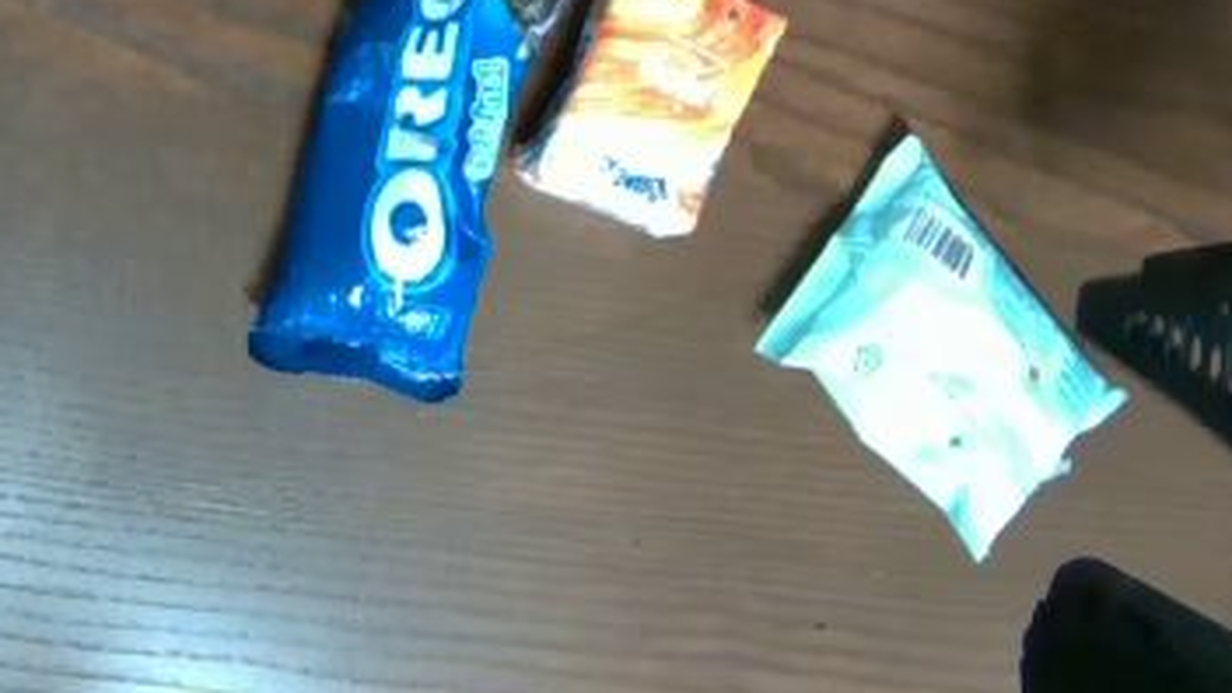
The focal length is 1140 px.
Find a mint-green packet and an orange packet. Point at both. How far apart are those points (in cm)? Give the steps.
Mint-green packet: pixel (967, 386), depth: about 38.8 cm
Orange packet: pixel (677, 40), depth: about 31.5 cm
Difference across the image: about 15.5 cm
Depth difference = 38.8 - 31.5 = 7.3 cm
Straight-line distance = sqrt(difference across the image^2 + depth difference^2) = sqrt(15.5^2 + 7.3^2) = 17.1 cm
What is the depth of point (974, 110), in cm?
38.5
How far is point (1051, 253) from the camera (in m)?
0.399
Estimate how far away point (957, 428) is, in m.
0.390
